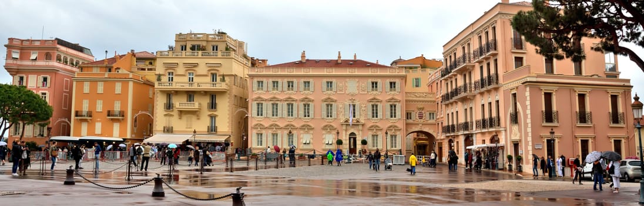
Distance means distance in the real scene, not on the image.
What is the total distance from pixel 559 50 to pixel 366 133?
38877 mm

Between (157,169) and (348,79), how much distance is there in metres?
30.5

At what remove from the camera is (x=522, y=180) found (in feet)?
86.8

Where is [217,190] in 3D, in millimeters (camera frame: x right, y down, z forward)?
(-3358, 2812, 18062)

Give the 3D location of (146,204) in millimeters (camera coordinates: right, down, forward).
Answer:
(-4147, 2389, 13297)

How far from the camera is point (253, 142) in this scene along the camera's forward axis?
58.9m

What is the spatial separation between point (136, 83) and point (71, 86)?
416 inches

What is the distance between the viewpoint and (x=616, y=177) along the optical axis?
19531 millimetres

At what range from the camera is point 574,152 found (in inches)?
1442

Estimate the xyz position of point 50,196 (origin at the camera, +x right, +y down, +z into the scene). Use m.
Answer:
(-6.99, 2.40, 14.54)

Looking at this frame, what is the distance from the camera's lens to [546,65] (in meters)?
40.9

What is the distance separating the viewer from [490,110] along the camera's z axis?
4234cm

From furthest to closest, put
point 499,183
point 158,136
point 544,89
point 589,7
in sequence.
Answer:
1. point 158,136
2. point 544,89
3. point 499,183
4. point 589,7

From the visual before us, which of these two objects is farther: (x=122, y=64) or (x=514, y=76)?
(x=122, y=64)

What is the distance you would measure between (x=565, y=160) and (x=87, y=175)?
2677 cm

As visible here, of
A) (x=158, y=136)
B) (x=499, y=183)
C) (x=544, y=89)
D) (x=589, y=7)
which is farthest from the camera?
(x=158, y=136)

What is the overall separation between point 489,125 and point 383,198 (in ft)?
90.1

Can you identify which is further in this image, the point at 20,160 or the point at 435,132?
the point at 435,132

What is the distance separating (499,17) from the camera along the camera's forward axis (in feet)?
132

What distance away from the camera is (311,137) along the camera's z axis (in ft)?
193

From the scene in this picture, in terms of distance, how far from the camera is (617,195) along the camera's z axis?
1856 centimetres

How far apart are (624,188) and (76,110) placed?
54700 millimetres
